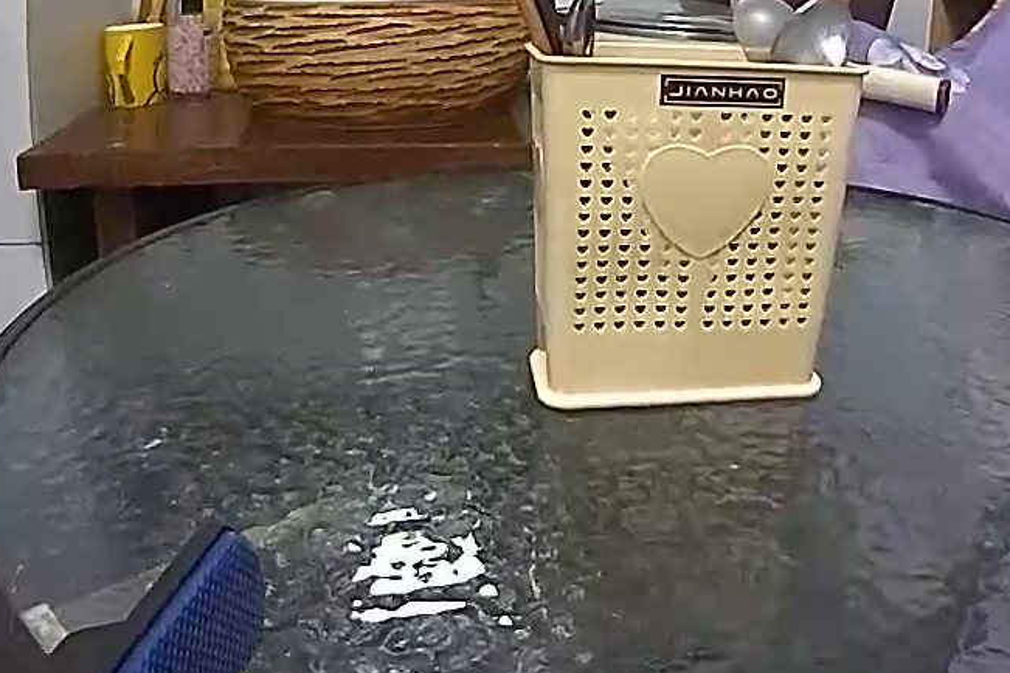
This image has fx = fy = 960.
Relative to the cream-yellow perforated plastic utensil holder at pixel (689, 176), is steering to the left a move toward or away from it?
Away from.

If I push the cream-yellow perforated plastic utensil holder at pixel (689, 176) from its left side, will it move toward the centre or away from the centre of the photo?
Away from the centre.

